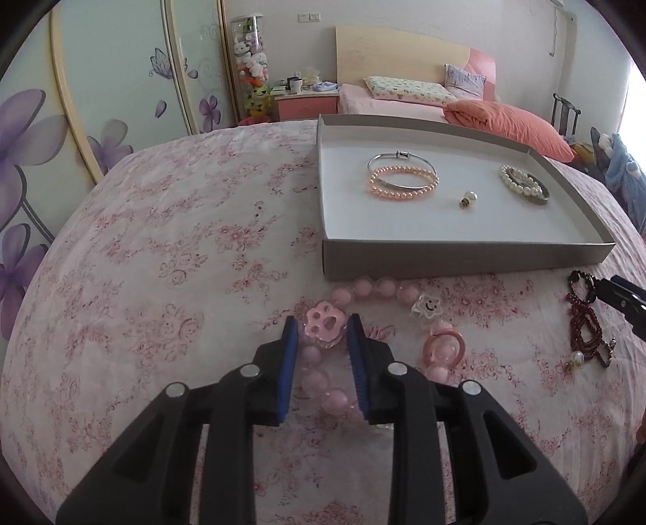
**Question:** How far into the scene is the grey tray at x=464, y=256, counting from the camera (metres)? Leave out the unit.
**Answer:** 0.127

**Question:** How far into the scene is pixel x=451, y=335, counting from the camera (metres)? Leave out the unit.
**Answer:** 0.112

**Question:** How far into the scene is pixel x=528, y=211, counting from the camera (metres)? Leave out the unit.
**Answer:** 0.190

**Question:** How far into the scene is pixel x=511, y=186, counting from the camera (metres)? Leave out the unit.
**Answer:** 0.209

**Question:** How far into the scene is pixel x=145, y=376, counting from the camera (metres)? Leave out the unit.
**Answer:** 0.107

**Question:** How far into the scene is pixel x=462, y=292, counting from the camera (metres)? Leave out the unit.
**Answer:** 0.139

